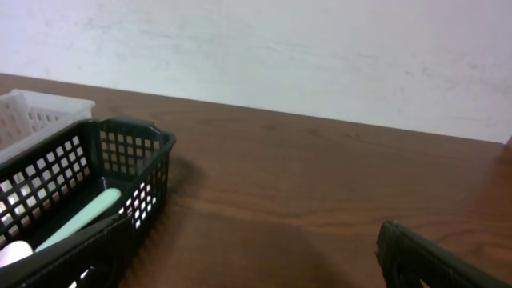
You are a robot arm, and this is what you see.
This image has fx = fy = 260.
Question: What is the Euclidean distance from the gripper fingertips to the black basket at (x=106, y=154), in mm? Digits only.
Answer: 315

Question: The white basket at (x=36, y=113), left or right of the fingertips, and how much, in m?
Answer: left: 0.303

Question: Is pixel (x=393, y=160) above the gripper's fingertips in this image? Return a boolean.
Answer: true

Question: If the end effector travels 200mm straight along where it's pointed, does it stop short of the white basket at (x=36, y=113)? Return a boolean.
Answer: true

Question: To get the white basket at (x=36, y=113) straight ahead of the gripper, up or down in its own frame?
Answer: down

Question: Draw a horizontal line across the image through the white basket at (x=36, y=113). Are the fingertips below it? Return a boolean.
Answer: true

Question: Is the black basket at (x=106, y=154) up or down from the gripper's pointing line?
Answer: down

